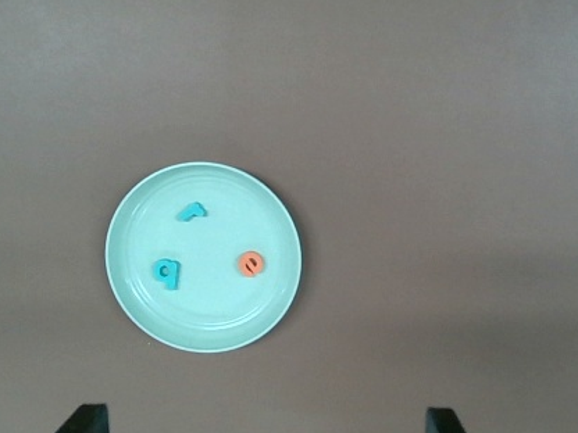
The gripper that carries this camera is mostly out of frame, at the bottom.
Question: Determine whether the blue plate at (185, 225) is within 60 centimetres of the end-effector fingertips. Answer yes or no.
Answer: Yes

